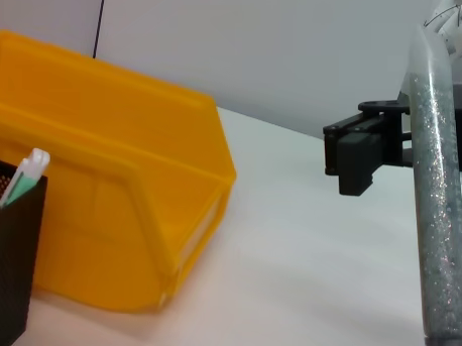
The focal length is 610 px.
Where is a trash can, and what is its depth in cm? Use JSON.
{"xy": [96, 186], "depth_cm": 36.8}
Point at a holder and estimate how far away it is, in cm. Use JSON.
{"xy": [4, 266], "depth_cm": 32.3}
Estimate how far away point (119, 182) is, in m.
0.363
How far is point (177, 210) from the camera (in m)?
0.495
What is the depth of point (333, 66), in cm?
79.4
